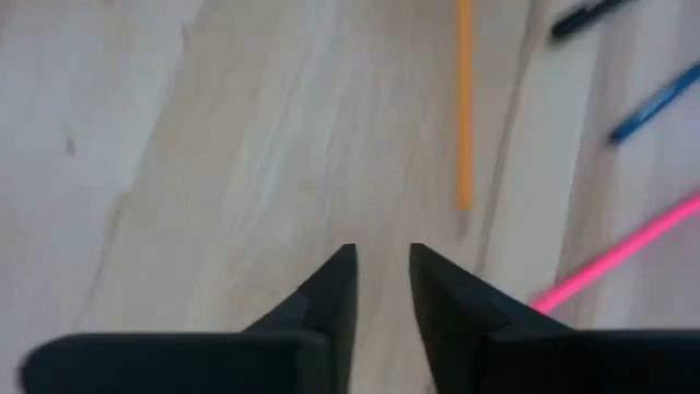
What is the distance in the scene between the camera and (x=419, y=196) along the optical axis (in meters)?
0.19

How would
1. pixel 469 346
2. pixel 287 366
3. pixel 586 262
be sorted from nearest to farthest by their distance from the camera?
pixel 287 366 → pixel 469 346 → pixel 586 262

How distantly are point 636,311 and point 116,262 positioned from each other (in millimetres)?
275

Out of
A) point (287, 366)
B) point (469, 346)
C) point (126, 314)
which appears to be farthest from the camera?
point (126, 314)

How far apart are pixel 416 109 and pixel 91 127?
6.78 inches

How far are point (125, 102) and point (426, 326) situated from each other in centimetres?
18.8

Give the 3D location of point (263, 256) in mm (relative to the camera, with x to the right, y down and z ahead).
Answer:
(-46, 29, 181)

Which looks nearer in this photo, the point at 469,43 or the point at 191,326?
the point at 191,326

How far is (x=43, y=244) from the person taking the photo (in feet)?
0.57

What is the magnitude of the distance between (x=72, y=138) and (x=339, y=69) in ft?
0.47

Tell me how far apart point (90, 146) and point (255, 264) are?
0.345 ft

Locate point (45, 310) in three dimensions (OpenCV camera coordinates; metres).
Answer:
(-0.150, 0.053, 0.171)

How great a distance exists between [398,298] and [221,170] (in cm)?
11.4

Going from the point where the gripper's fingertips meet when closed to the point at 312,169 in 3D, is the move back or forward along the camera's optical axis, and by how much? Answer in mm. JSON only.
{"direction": "forward", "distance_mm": 79}

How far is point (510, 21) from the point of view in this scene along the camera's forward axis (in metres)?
0.21

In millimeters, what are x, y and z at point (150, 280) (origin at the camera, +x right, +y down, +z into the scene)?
(-101, 40, 176)

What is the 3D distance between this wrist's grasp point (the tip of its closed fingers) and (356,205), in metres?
0.08

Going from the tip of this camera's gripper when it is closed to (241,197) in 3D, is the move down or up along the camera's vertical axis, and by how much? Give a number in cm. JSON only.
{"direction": "up", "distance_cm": 2.1}

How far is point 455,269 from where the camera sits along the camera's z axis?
8.6 cm

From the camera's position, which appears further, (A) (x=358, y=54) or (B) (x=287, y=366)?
(A) (x=358, y=54)

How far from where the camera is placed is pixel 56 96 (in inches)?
7.19

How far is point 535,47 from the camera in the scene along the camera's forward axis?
0.21 m

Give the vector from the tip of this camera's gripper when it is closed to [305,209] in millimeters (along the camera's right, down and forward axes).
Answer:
(-35, -14, 76)

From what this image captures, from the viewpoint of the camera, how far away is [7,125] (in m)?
0.18

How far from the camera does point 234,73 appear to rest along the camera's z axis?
0.19 m

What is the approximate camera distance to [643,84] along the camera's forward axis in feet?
0.68

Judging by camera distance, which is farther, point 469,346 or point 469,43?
point 469,43
